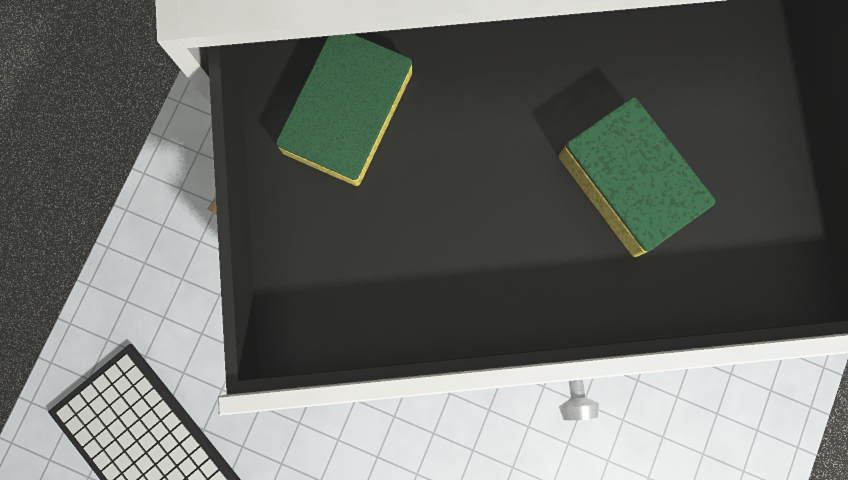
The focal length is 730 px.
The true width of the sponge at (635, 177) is 9.7cm.
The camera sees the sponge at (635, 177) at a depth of 52.8cm.
